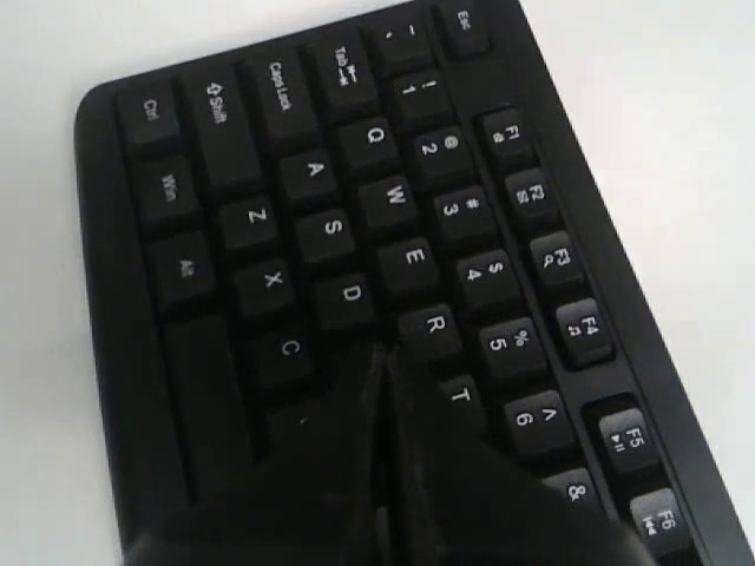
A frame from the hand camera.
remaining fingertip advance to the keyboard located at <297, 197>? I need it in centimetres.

5.4 centimetres more.

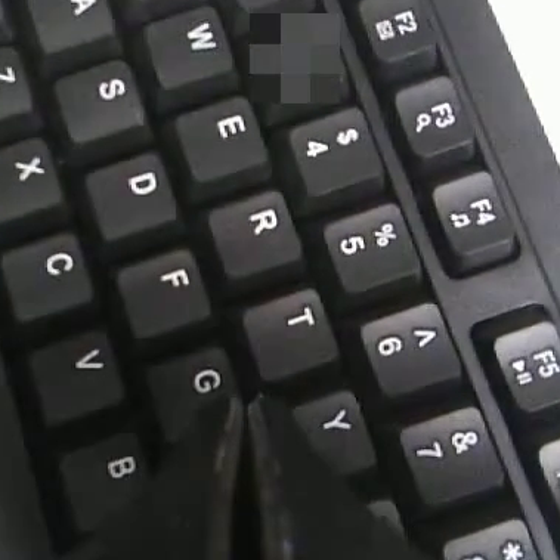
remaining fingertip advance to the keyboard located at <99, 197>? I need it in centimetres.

3.0 centimetres more.

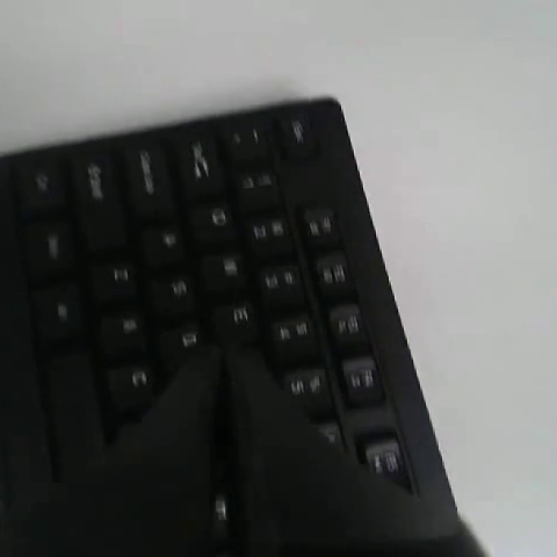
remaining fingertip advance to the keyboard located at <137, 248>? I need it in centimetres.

8.9 centimetres more.

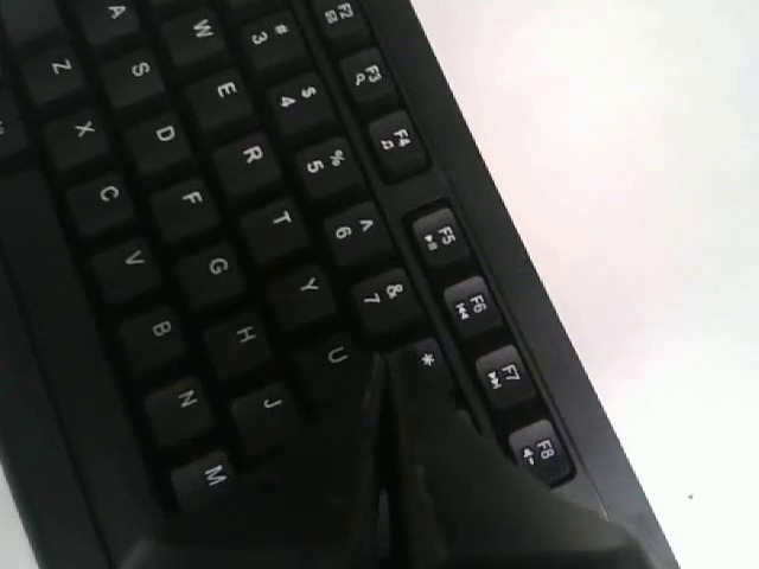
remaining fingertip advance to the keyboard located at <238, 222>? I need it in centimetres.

4.3 centimetres more.

